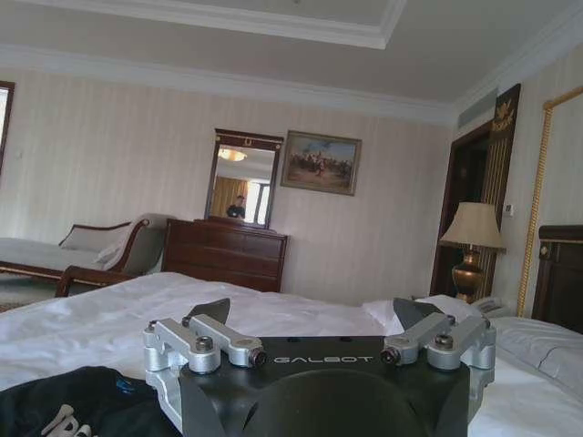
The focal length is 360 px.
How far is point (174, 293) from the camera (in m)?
1.487
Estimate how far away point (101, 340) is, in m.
0.895
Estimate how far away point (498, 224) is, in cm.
257.6
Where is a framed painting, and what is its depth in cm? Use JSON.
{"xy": [321, 163], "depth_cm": 375.5}
